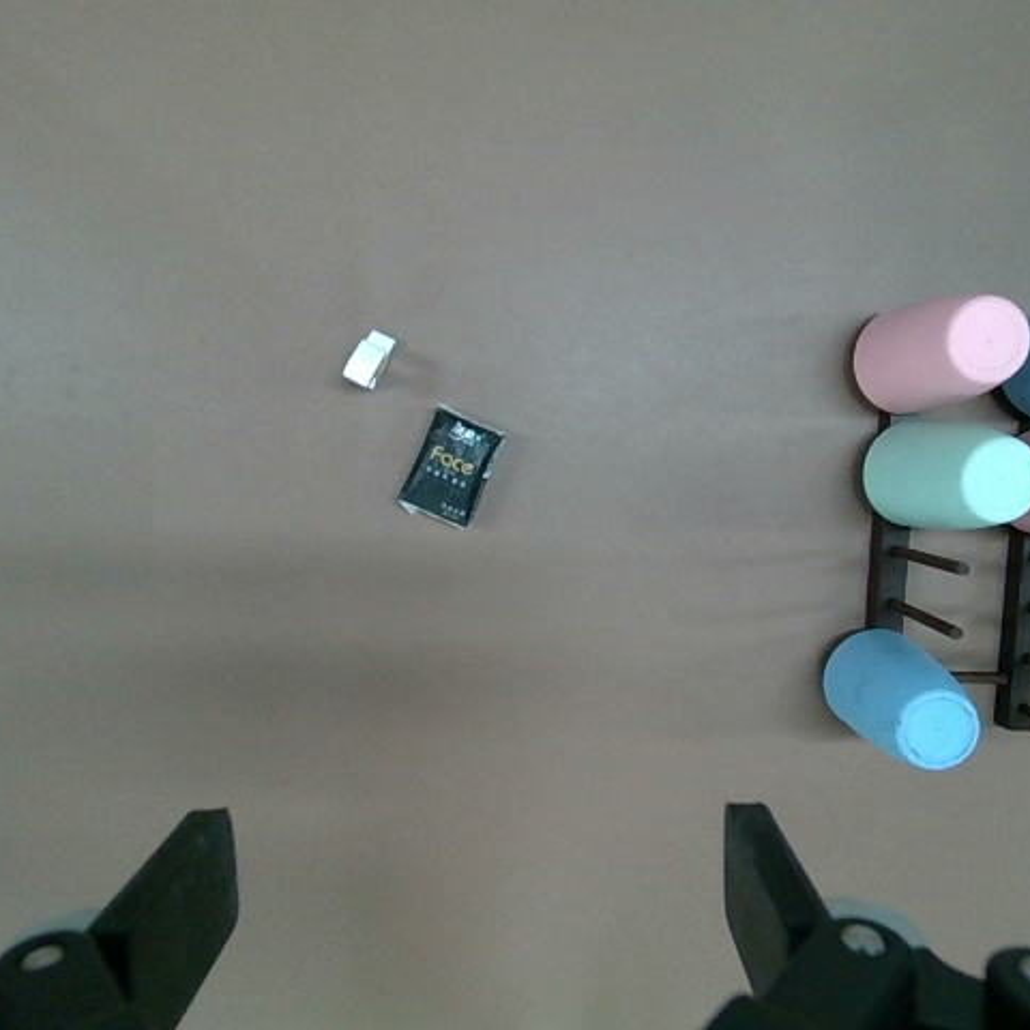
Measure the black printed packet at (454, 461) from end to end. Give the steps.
Physical size ≈ 7.4 cm
Edge pixels: (430, 516), (472, 422)
Size in the image = sqrt((472 - 430)^2 + (516 - 422)^2) = 103 px
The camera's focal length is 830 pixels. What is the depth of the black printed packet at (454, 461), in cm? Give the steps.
Distance = focal length * physical size / size in the image = 830 * 7.4 / 103 = 59.6 cm
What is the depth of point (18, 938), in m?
0.643
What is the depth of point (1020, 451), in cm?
49.5
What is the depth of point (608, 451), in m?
0.618
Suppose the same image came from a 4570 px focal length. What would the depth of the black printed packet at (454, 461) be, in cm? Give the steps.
Distance = focal length * physical size / size in the image = 4570 * 7.4 / 103 = 328.3 cm
